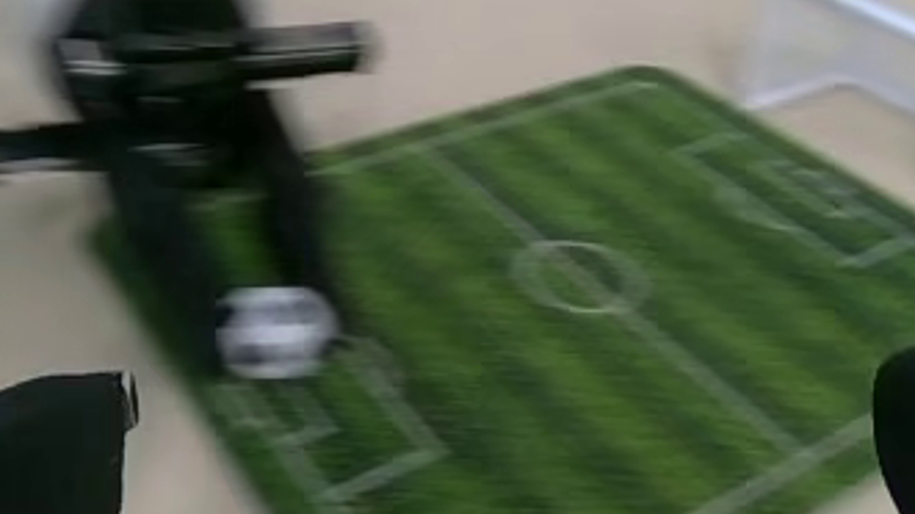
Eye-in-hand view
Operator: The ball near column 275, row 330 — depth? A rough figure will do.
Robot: approximately 25 cm
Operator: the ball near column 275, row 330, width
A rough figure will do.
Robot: approximately 3 cm
